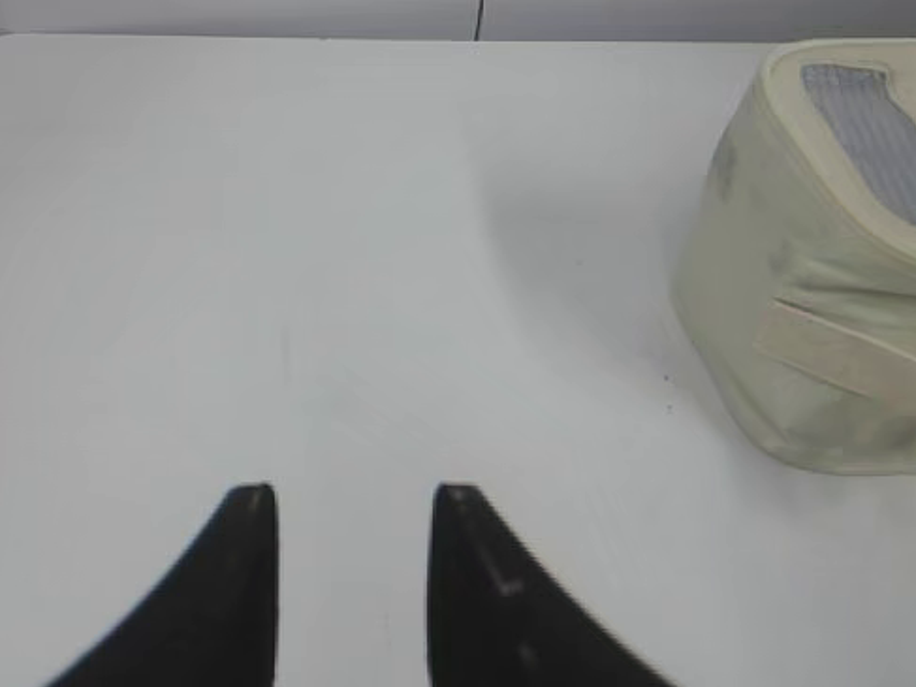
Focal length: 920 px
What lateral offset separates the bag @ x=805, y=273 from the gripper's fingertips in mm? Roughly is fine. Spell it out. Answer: One hundred ninety-two millimetres to the right
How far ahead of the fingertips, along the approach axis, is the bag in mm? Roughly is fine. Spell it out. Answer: Two hundred sixty-six millimetres
